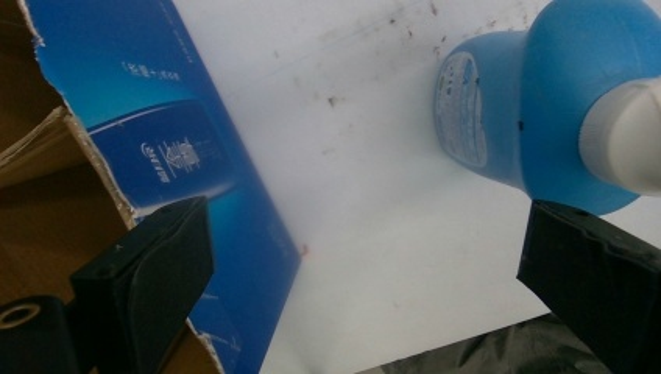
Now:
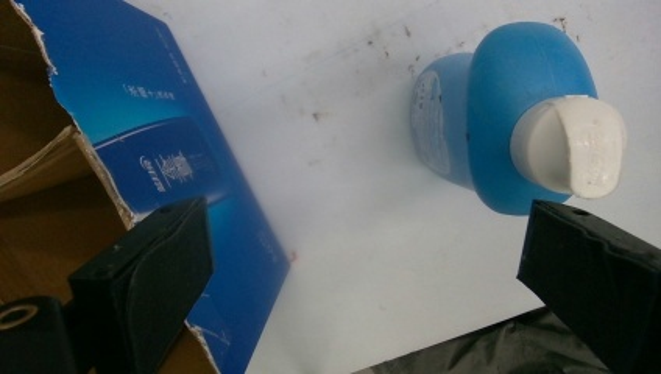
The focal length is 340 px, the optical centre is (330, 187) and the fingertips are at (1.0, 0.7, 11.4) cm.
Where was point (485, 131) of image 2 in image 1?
[547, 119]
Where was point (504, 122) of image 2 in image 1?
[572, 108]
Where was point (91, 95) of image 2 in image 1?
[85, 73]
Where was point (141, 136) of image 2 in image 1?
[142, 120]
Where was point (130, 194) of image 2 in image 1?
[129, 185]
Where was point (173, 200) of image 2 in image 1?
[176, 197]
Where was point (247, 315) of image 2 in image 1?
[256, 313]
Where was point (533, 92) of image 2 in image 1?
[612, 73]
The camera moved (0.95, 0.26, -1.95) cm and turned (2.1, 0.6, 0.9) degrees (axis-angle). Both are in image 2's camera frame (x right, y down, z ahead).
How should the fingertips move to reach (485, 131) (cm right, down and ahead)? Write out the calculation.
Same point in image 1: (547, 119)
Lens distortion: small
Corrected for the turn = (547, 119) rotated by (-2.1, -0.6, -0.9) degrees = (540, 129)
Parallax in x = 540 − 485 = 55 px
Pixels from centre = 540 − 330 = 210 px
Depth = (focal length × move right − pixels from centre × move ahead) / parallax = (340 × 0.95 − 210 × (-1.95)) / 55 = (323 − (-409.5)) / 55 = 732.5 / 55 = 13.3 cm
Right of the camera = (x − centre x) × depth / focal length = (485 − 330) × 13.3 / 340 = 6.1 cm
Down from the camera = (y − centre y) × depth / focal length = (131 − 187) × 13.3 / 340 = -2.2 cm
Offset = (right, down, depth) − fingertips = (6.1, -2.2, 13.3) − (1.0, 0.7, 11.4) = (5.1, -2.9, 1.9) cm
Would closing now pinch that exact spot? no
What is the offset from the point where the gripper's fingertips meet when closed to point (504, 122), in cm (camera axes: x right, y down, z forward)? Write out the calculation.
Same point in image 1: (572, 108)
Lens distortion: small
Corrected for the turn = (572, 108) rotated by (-2.1, -0.6, -0.9) degrees = (564, 118)
Parallax in x = 564 − 504 = 60 px
Pixels from centre = 564 − 330 = 234 px
Depth = (focal length × move right − pixels from centre × move ahead) / parallax = (340 × 0.95 − 234 × (-1.95)) / 60 = (323 − (-456.3)) / 60 = 779.3 / 60 = 13.0 cm
Right of the camera = (x − centre x) × depth / focal length = (504 − 330) × 13.0 / 340 = 6.7 cm
Down from the camera = (y − centre y) × depth / focal length = (122 − 187) × 13.0 / 340 = -2.5 cm
Offset = (right, down, depth) − fingertips = (6.7, -2.5, 13.0) − (1.0, 0.7, 11.4) = (5.7, -3.2, 1.6) cm
Would closing now pinch that exact spot? no
